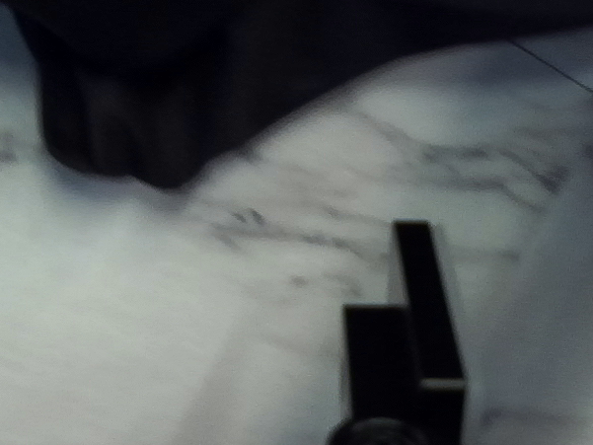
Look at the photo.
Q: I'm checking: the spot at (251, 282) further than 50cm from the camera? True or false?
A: false
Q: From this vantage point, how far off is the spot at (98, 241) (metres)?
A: 0.283m
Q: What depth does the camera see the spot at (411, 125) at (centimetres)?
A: 31.9cm
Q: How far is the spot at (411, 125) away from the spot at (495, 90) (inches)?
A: 1.2in
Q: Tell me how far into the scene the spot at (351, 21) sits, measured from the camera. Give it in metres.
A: 0.251m
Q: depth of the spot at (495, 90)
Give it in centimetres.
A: 32.9cm
